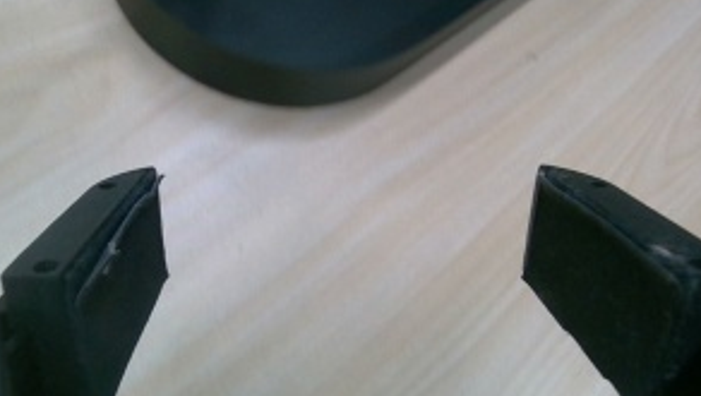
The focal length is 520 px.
The camera is separated from the spot at pixel (615, 49) by 28 centimetres.
From the lens, the spot at pixel (315, 210) is about 20 centimetres away.
Between the spot at pixel (109, 310) and the spot at pixel (358, 380), the greater distance from the camera belongs to the spot at pixel (358, 380).
From where the picture was taken, the spot at pixel (313, 80) is about 19 centimetres away.
Seen from the camera, the spot at pixel (325, 147) lies at a depth of 21 centimetres.
